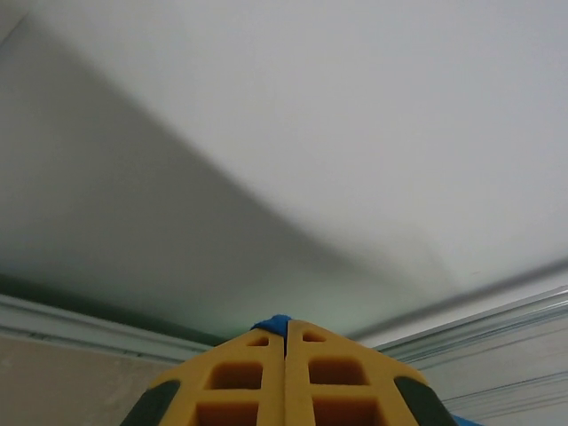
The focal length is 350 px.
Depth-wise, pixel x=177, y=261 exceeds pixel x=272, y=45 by 0.239 m.
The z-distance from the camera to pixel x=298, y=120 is 0.366 m.
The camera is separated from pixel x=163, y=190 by 0.418 m.
